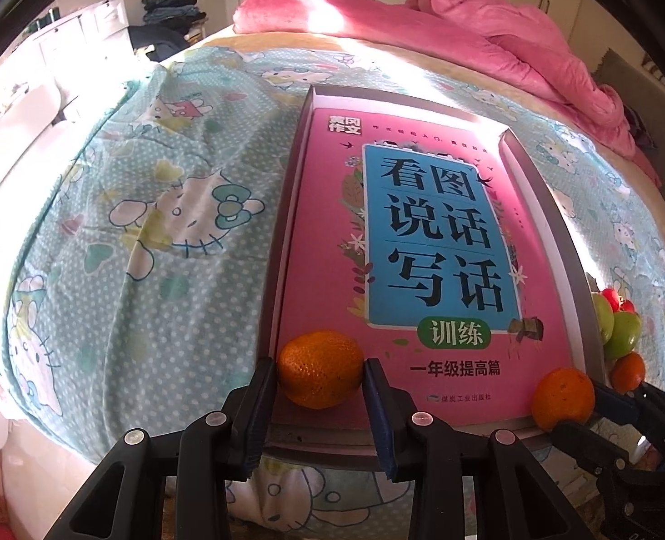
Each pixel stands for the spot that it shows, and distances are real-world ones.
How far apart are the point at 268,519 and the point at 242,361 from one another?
0.316 feet

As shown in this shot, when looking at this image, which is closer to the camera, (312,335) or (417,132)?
(312,335)

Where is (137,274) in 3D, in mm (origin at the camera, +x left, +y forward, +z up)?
(123, 148, 0)

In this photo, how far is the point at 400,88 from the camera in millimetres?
334

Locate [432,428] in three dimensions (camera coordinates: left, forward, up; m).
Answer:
(-0.030, 0.070, -0.046)

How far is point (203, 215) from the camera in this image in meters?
0.178

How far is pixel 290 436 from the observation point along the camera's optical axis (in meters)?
0.119

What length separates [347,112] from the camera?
0.257 m

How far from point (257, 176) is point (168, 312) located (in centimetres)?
12.1

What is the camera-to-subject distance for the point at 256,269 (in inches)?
6.33

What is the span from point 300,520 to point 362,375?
10.0 centimetres

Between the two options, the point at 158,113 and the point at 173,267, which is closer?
the point at 173,267

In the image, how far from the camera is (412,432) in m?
0.070

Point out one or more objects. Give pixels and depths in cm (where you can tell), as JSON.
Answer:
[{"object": "grey tray", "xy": [288, 210], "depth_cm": 17.4}, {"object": "pink book", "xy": [436, 255], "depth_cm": 18.0}, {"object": "Hello Kitty sheet", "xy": [167, 219], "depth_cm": 17.5}, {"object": "pink duvet", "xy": [486, 37]}]

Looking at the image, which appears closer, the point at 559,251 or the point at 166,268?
the point at 166,268

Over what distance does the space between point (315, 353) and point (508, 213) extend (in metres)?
0.214

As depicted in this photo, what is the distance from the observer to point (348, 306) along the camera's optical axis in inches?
6.17

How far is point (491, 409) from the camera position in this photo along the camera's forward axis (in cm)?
13.2
